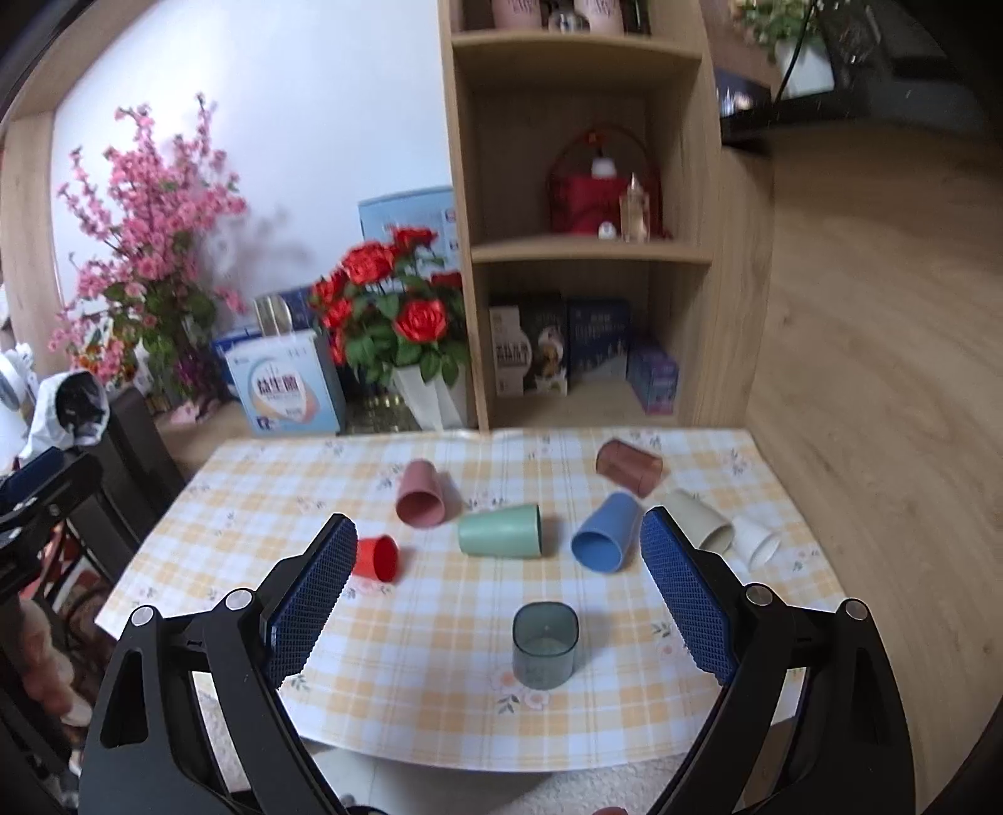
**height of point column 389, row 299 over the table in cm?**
Roughly 29.7 cm.

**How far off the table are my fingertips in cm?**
Roughly 32.2 cm.

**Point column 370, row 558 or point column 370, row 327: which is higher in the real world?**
Point column 370, row 327.

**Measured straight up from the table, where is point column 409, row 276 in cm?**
Roughly 32.6 cm.

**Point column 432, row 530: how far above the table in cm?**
Roughly 0.0 cm.

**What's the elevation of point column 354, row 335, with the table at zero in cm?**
Roughly 24.4 cm.

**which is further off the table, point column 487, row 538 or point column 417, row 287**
Point column 417, row 287.

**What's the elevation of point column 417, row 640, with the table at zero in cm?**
Roughly 0.0 cm.

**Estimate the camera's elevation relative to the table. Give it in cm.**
Roughly 41.9 cm.

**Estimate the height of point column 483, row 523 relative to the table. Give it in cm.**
Roughly 5.6 cm.

